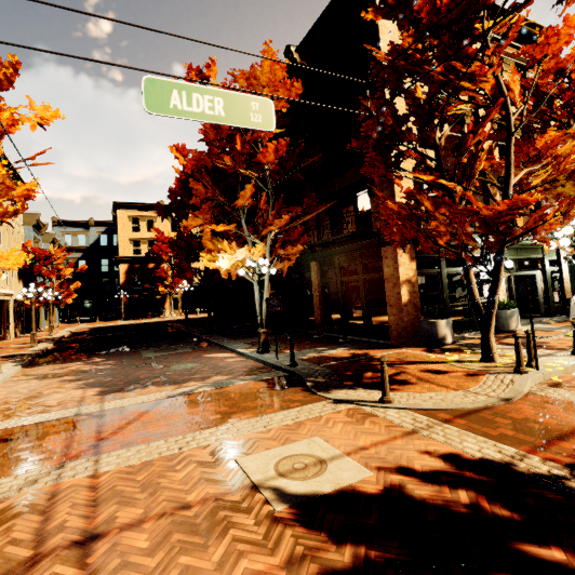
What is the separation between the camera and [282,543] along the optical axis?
3.37 metres

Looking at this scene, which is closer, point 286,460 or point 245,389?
point 286,460

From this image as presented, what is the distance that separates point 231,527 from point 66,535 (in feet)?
5.60

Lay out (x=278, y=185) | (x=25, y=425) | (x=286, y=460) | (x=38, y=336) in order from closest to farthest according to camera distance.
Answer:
(x=286, y=460), (x=25, y=425), (x=278, y=185), (x=38, y=336)

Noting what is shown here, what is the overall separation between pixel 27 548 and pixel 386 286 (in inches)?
446

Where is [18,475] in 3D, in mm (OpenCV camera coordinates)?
(-3809, 2639, 4934)

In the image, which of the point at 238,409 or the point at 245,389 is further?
the point at 245,389

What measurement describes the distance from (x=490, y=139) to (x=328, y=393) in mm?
12029

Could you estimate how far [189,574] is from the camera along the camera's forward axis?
10.0ft

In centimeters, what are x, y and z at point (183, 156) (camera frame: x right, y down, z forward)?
(-582, -734, 1862)

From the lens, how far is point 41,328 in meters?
35.8

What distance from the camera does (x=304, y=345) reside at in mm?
13933

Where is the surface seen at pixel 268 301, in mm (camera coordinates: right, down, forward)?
(-625, 403, 11133)

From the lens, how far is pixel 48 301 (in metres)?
29.6

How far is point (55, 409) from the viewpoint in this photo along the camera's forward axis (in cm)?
797

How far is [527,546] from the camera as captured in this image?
319cm

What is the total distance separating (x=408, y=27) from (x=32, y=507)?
1268 cm

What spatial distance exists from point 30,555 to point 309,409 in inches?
179

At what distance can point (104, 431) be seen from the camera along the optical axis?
20.9 ft

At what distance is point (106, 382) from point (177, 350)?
204 inches

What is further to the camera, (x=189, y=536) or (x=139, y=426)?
(x=139, y=426)

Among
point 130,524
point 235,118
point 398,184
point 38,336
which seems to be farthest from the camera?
point 38,336

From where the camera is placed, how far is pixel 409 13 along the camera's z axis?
881 centimetres
